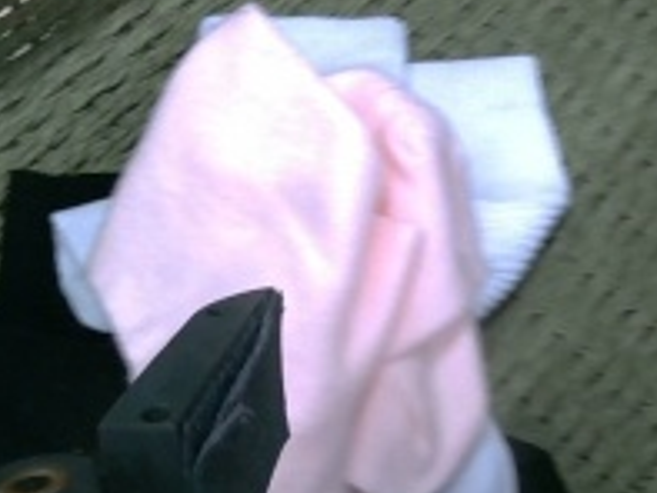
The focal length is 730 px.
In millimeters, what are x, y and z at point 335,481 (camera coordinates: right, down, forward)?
(2, 52, 157)

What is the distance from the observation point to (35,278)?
217mm

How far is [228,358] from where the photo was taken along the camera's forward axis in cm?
8.6

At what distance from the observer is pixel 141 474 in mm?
70

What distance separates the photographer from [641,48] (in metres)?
0.274

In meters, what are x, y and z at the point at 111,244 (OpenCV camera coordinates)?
(-0.058, 0.000, 0.206)

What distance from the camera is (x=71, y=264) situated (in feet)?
0.697

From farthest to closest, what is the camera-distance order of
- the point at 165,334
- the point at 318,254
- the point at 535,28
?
the point at 535,28
the point at 165,334
the point at 318,254

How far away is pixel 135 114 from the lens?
25.2 centimetres

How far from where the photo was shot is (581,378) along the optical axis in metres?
0.224

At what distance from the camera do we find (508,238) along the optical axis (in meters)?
0.216

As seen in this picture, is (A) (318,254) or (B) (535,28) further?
(B) (535,28)

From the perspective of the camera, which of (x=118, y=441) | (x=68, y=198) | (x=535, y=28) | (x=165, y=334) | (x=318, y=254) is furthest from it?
(x=535, y=28)

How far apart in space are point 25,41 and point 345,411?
17.5 cm

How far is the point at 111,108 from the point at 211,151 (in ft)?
0.276

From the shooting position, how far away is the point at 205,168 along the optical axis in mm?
183

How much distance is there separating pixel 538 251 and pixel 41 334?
0.153 meters

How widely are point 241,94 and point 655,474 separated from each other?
0.167 metres

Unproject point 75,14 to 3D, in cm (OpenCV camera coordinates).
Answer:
(-8.4, -7.8, 26.3)

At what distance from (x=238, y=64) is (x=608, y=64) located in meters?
0.157

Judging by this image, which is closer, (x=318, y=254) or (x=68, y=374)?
(x=318, y=254)

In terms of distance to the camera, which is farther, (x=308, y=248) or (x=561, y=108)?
(x=561, y=108)

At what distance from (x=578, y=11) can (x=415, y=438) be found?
0.192 metres
